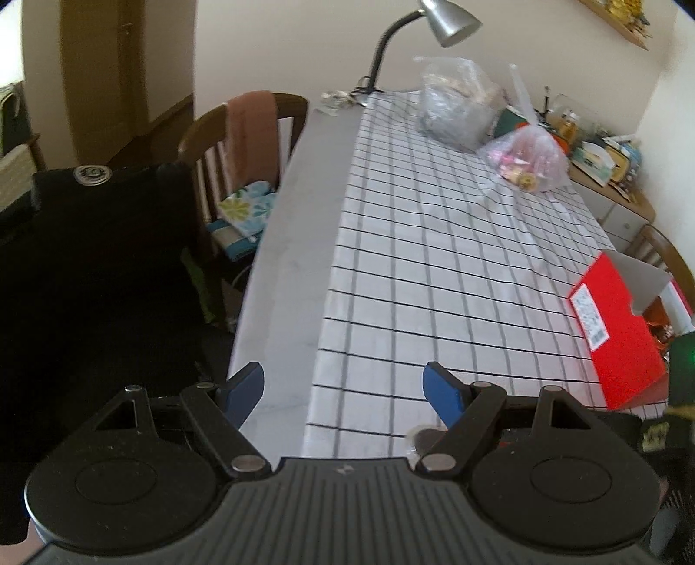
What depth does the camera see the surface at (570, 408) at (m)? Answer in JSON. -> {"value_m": 0.073}
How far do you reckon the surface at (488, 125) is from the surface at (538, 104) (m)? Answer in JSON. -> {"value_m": 0.533}
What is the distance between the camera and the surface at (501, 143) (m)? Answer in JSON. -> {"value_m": 0.658}
